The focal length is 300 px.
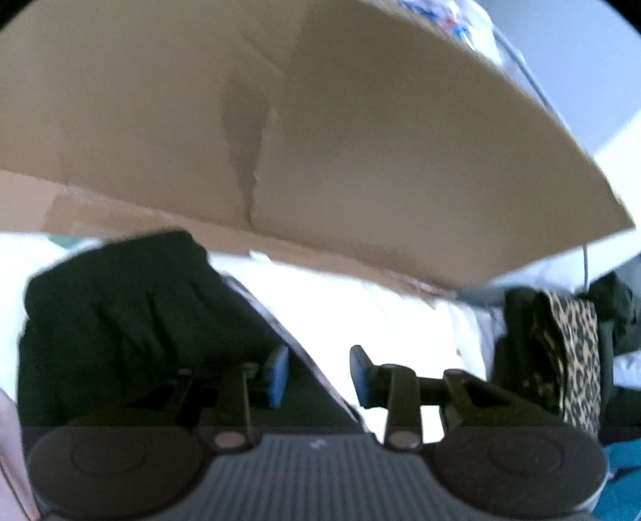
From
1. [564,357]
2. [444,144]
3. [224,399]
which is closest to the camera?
[224,399]

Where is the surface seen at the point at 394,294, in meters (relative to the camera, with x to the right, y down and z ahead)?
(0.065, 0.016, 0.264)

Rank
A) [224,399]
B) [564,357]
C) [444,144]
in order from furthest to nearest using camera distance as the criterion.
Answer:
1. [564,357]
2. [444,144]
3. [224,399]

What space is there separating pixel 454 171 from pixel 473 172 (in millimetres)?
11

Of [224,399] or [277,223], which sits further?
[277,223]

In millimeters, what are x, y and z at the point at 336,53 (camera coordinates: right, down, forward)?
(6, -91, 96)

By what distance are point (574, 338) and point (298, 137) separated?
11.94 inches

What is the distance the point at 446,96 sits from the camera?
0.102 metres

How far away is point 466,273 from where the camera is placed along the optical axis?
24.4 cm

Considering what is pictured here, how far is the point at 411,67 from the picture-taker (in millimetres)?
94

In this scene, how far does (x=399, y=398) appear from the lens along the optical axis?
77mm

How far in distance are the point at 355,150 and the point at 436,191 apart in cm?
5.4

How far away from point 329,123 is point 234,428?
137mm

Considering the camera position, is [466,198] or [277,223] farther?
[277,223]

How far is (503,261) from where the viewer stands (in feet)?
0.692

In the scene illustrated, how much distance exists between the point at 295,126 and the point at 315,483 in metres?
0.152

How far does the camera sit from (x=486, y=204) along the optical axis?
0.520 feet

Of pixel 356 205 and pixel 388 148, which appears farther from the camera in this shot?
pixel 356 205

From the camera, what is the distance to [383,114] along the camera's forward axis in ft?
0.401

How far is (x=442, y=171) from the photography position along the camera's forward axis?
0.147 metres

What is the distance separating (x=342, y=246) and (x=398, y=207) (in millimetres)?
75

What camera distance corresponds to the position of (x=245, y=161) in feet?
0.630

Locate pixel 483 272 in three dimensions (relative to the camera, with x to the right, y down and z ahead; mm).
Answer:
(141, -4, 234)
